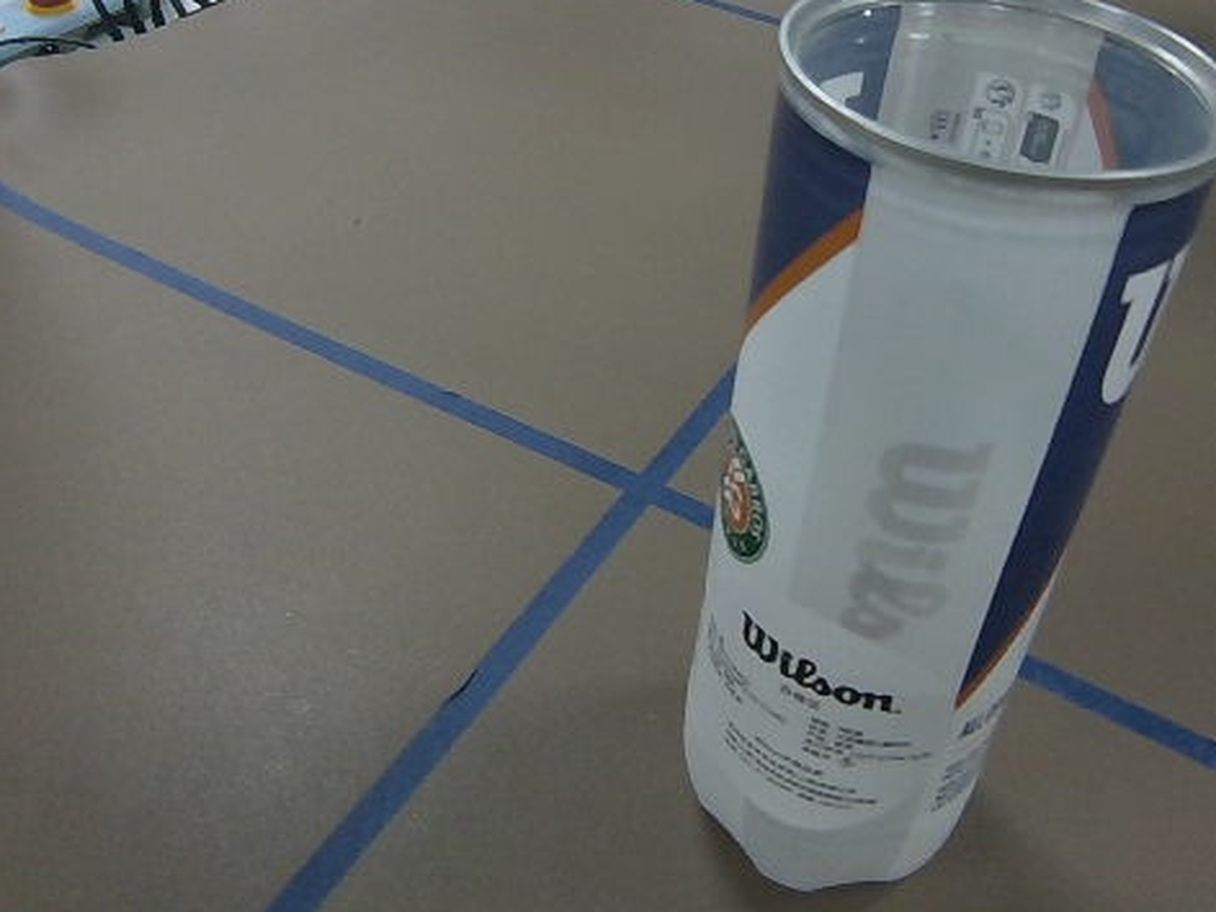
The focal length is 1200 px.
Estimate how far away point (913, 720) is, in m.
0.25
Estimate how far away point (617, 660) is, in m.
0.35
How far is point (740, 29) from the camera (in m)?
0.72
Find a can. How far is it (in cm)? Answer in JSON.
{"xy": [1006, 248], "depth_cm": 18.1}
